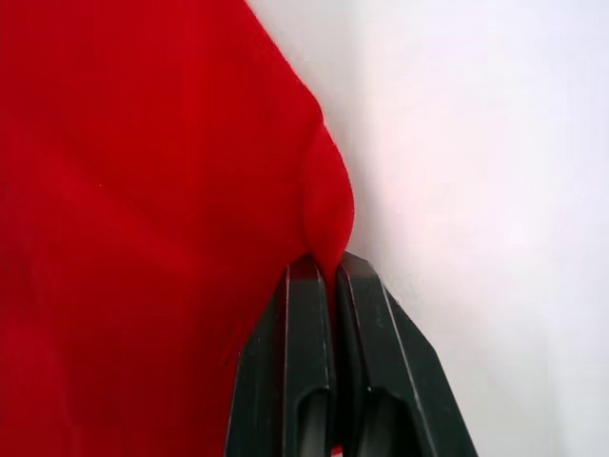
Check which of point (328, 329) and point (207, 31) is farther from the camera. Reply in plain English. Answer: That's point (207, 31).
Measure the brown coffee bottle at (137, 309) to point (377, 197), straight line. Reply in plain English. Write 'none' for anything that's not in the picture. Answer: none
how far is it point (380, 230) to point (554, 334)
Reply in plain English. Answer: Just about 5.0 cm.
